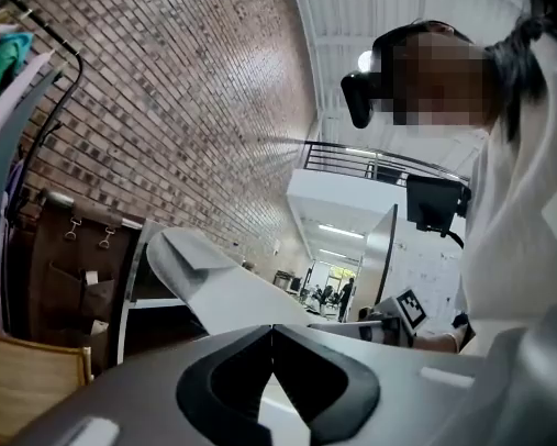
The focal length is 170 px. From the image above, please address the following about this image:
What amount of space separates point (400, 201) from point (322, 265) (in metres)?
3.141

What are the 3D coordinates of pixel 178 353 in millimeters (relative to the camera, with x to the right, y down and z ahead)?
(-46, 59, 54)

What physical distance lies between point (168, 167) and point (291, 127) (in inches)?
96.77

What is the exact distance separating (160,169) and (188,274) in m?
1.040

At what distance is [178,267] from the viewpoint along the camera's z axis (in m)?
0.208

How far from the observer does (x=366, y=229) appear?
11.297 feet

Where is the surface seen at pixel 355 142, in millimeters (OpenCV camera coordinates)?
(2310, -2462, 4629)

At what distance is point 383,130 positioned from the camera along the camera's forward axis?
402.0 centimetres

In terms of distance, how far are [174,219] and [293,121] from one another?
2.723m

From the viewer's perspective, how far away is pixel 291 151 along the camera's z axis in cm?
303.8

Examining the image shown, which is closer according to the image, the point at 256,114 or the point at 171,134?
the point at 171,134

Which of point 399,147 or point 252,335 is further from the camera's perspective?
point 399,147

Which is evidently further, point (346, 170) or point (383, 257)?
point (346, 170)

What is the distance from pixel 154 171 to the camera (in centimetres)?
87.4

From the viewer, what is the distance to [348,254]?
4.888 meters

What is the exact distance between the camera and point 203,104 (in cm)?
109.4

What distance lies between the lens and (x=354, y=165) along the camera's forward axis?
3.262m

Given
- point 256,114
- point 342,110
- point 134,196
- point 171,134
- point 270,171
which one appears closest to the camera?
point 134,196

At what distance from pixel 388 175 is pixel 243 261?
317.2 cm

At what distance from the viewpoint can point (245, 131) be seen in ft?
5.434

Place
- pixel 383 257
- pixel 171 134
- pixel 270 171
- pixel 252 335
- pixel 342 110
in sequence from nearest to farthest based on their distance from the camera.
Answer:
1. pixel 252 335
2. pixel 171 134
3. pixel 383 257
4. pixel 270 171
5. pixel 342 110

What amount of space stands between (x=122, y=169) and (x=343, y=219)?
138.93 inches

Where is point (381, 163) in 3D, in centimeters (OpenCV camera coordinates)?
(209.1, -125.2, 306.6)
